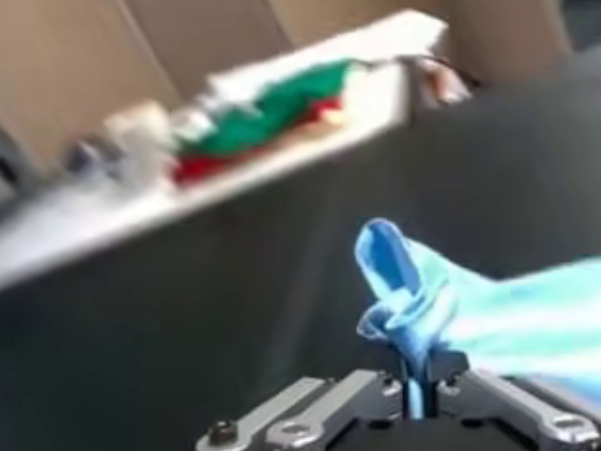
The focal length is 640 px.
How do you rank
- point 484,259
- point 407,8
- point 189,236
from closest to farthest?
point 484,259, point 189,236, point 407,8

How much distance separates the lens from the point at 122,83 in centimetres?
213.4

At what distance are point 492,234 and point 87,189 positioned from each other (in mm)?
816

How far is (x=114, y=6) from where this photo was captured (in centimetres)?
205.6

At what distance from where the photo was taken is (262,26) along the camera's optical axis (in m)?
1.77

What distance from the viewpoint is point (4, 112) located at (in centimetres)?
207.9

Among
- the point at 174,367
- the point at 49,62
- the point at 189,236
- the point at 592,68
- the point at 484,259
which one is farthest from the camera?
the point at 49,62

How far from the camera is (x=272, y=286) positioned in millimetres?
466

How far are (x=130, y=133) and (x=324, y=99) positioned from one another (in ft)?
0.95

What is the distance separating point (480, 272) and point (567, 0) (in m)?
3.75

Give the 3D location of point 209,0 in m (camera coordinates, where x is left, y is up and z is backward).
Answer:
(0.253, 0.639, -1.837)

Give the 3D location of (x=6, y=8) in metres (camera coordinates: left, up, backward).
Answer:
(0.861, 0.645, -1.993)

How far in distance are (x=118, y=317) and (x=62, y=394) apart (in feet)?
0.28

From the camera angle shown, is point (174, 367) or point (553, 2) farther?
point (553, 2)

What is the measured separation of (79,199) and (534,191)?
0.80 m

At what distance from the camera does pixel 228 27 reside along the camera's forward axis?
186.1cm

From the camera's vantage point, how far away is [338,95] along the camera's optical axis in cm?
76.1

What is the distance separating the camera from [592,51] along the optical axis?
20.79 inches

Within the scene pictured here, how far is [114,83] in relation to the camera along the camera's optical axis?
2.13 meters

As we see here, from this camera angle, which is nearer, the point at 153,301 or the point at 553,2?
the point at 153,301

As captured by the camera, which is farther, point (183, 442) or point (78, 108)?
point (78, 108)

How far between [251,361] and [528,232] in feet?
0.61

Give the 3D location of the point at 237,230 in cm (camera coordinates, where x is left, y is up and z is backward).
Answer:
(5.4, -0.4, -59.0)
